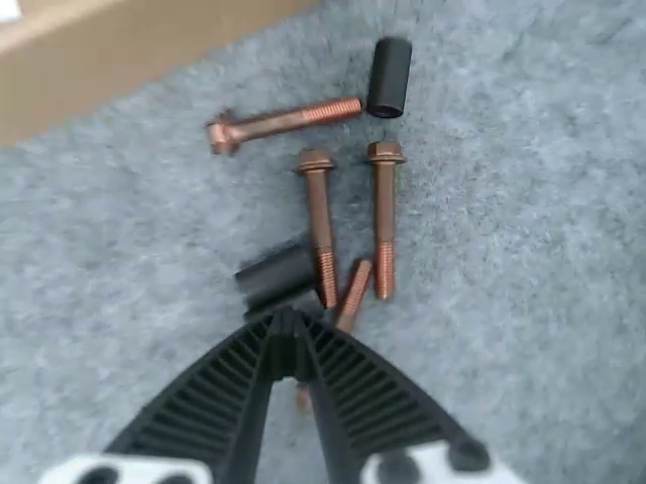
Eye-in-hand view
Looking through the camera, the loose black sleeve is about 21.5cm away.
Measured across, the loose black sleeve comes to 1.8cm.
